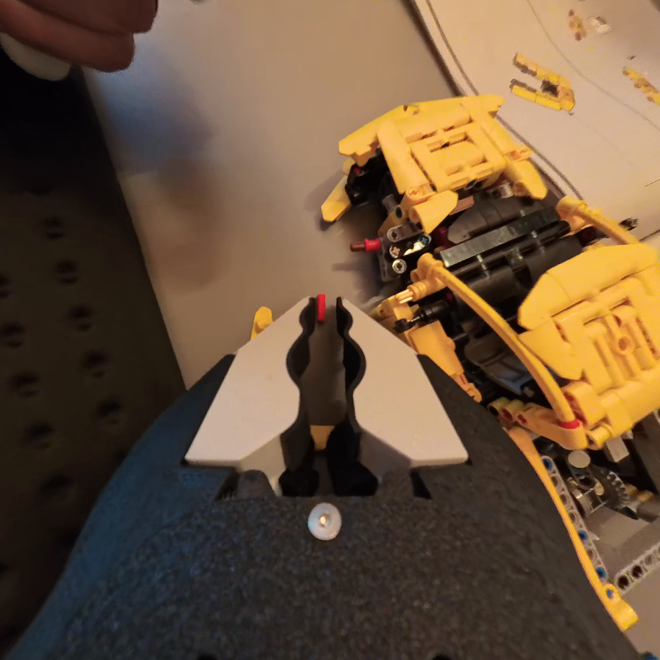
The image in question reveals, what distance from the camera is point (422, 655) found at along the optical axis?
0.120ft

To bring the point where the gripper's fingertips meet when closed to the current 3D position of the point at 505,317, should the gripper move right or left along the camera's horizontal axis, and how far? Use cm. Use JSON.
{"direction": "right", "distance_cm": 8.1}

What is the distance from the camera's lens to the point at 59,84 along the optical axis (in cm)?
13.7

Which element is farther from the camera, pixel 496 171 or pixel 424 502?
pixel 496 171

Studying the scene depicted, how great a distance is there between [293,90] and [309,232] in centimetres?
9.1

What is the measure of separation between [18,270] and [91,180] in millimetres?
53

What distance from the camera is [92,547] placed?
49 millimetres

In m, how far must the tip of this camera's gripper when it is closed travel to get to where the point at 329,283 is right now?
0.013

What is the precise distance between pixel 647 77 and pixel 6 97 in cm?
37.5

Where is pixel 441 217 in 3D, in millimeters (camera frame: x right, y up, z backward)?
(49, 50, -122)

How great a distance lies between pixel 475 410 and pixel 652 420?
0.397 feet

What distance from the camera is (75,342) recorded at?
0.385 ft

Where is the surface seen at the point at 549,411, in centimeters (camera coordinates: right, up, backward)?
(8.3, -3.1, -10.5)

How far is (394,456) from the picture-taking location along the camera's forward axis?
2.55 inches

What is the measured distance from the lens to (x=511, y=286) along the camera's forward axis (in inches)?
4.97

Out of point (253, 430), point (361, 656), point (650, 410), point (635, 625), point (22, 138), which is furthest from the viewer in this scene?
point (635, 625)

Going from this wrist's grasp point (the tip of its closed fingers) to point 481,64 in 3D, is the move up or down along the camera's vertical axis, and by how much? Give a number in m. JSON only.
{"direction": "up", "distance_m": 0.162}

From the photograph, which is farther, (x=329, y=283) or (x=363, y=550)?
(x=329, y=283)

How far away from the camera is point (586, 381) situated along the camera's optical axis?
0.097m

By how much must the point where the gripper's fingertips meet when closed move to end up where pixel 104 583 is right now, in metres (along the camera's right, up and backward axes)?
(-0.034, -0.054, 0.110)

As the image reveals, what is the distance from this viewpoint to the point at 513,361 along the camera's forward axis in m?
0.123

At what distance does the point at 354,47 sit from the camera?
178 millimetres

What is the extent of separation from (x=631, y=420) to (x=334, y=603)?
0.120 metres

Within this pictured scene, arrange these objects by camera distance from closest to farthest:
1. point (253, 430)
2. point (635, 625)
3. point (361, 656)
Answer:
point (361, 656) < point (253, 430) < point (635, 625)

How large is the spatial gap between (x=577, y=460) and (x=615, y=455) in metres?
0.013

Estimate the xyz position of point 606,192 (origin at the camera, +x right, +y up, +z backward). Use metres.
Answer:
(0.157, 0.078, -0.157)

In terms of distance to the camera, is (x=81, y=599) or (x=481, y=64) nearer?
(x=81, y=599)
